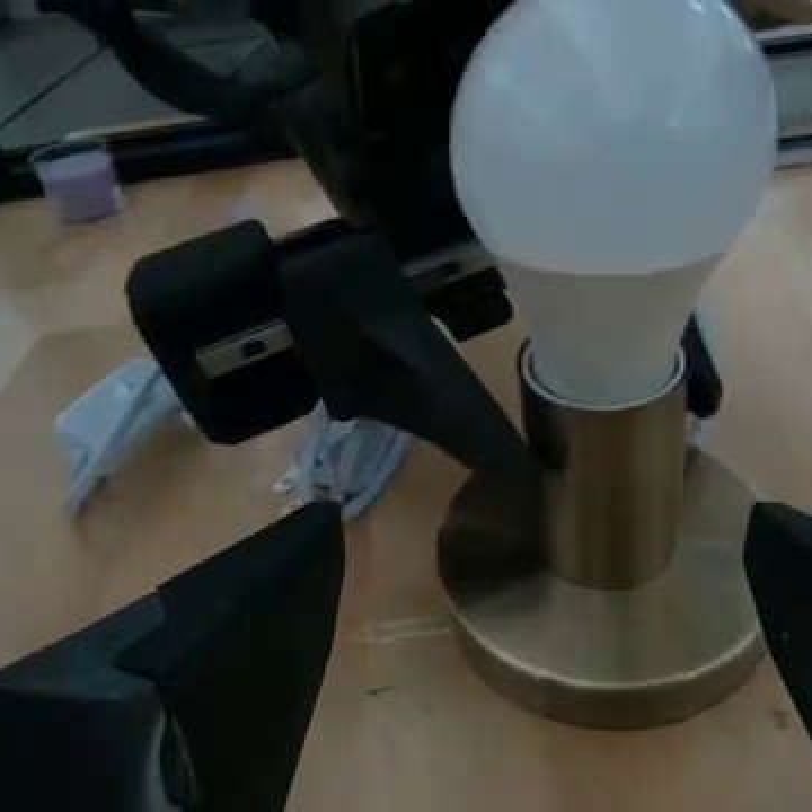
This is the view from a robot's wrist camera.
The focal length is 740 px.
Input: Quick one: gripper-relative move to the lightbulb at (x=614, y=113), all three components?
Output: 1.0cm to the right, 5.9cm up and 2.3cm forward
